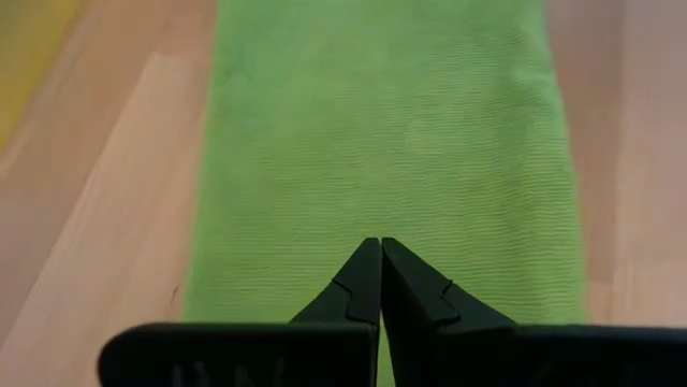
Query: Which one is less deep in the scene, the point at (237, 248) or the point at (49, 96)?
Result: Of the point at (237, 248) and the point at (49, 96), the one in front from the camera's view is the point at (237, 248).
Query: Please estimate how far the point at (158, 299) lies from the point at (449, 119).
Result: The distance of the point at (158, 299) from the point at (449, 119) is about 0.181 metres.
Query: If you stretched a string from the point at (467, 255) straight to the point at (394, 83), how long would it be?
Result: The real-world distance between the point at (467, 255) and the point at (394, 83) is approximately 0.106 metres.
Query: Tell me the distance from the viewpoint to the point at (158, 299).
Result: By my estimate, the point at (158, 299) is 0.174 metres from the camera.
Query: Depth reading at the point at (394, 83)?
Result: From the viewpoint of this photo, the point at (394, 83) is 0.204 metres away.
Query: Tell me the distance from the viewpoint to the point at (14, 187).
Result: Relative to the camera, the point at (14, 187) sits at a depth of 0.196 metres.
